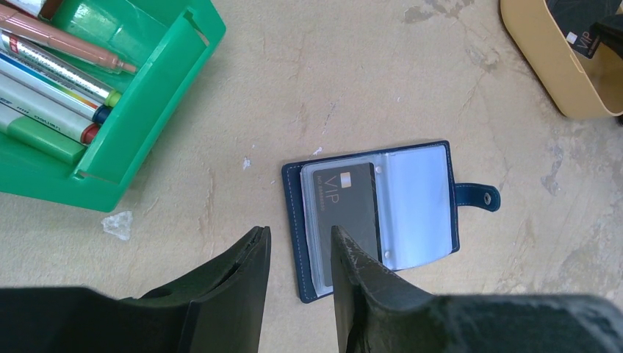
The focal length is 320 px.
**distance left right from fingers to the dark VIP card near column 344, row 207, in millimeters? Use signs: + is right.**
+28

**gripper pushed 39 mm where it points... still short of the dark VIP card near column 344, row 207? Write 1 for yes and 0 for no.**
1

